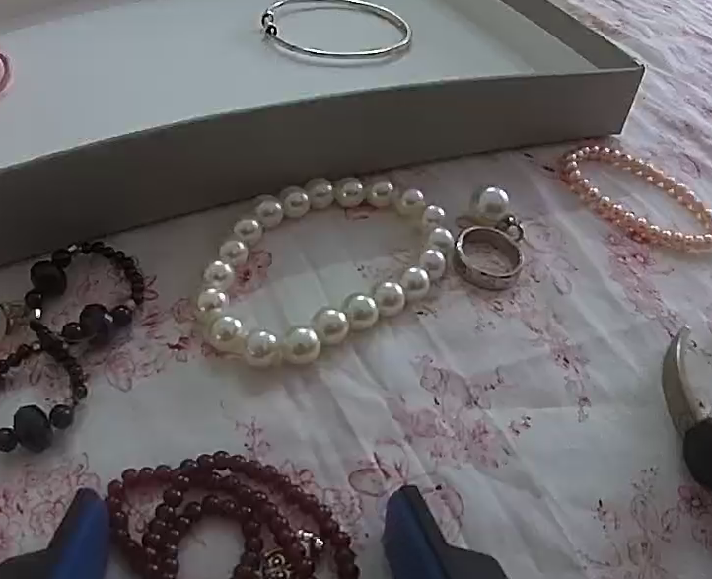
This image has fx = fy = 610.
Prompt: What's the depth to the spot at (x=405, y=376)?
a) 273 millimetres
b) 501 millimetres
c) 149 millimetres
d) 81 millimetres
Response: c

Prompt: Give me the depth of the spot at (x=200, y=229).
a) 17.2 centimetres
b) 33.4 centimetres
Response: a

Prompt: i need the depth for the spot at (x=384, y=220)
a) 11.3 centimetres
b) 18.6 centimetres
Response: b

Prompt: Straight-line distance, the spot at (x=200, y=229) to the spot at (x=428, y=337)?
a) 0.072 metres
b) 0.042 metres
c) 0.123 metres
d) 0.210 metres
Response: a

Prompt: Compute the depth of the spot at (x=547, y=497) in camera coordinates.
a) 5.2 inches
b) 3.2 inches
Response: a

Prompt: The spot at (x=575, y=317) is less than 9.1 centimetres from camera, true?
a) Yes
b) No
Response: b

